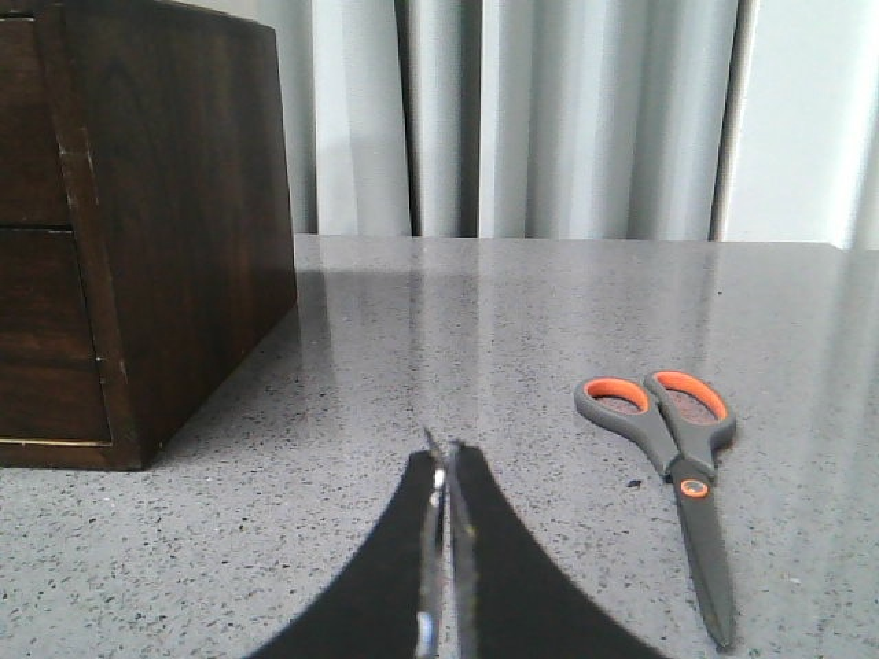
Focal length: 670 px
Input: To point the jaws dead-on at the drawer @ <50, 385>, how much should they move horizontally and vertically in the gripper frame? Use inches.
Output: Left 6.8 inches, down 2.5 inches.
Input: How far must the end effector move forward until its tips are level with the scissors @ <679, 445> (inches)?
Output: 6.8 inches.
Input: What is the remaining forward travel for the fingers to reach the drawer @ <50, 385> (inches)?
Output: 6.8 inches.
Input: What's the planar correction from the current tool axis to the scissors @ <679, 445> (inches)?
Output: Right 4.4 inches, down 3.8 inches.
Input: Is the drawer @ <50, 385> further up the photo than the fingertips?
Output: Yes.
